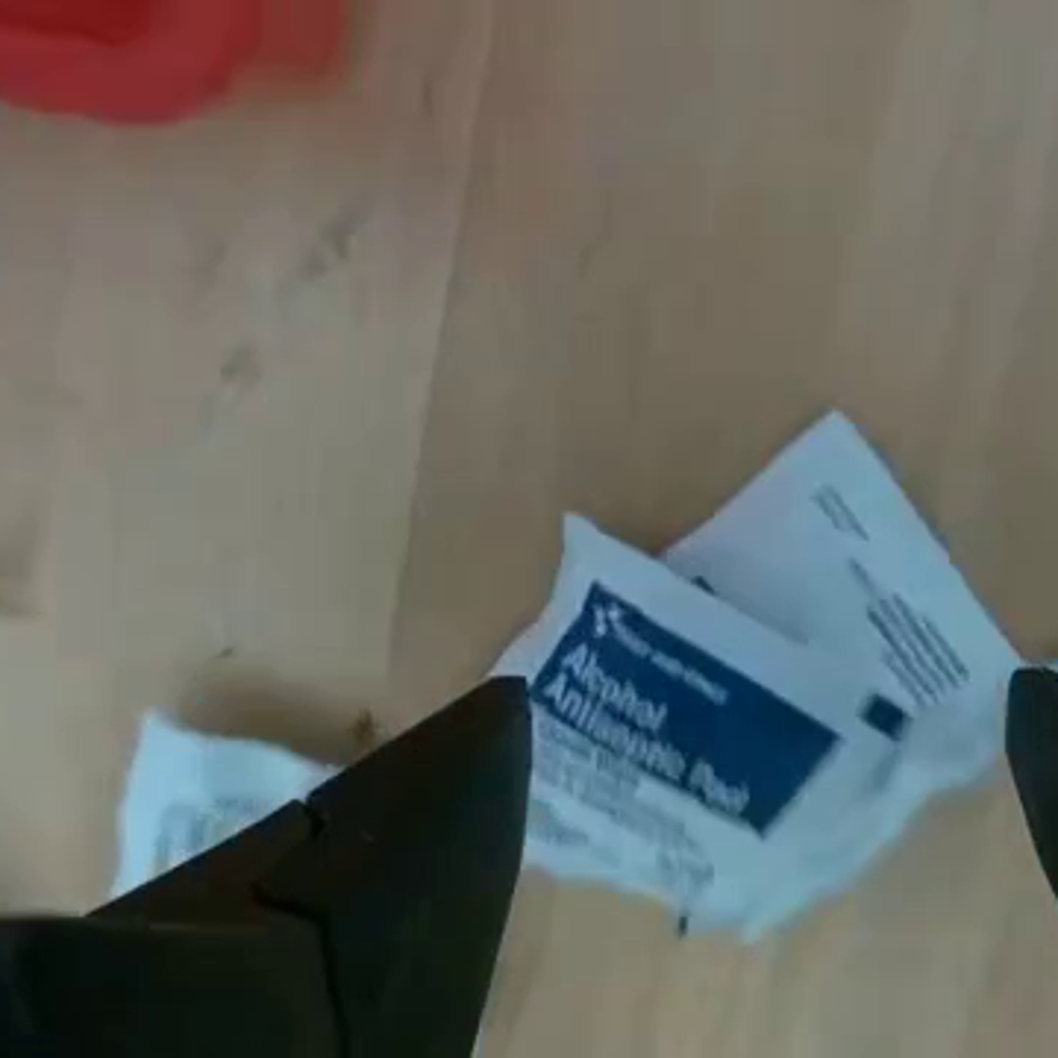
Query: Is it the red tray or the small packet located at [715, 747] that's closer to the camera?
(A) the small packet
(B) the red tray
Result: (B)
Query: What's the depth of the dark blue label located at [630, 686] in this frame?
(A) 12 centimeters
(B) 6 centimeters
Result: (A)
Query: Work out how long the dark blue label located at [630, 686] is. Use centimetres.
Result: 3 centimeters
